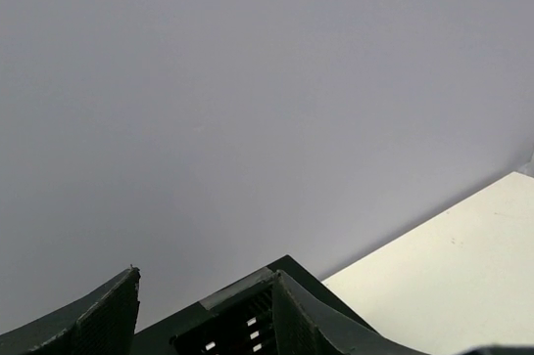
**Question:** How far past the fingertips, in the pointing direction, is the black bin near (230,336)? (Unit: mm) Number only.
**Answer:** 12

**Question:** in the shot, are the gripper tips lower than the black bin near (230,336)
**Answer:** no

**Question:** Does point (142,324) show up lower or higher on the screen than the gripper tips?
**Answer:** lower

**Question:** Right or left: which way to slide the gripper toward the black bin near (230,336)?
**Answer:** right

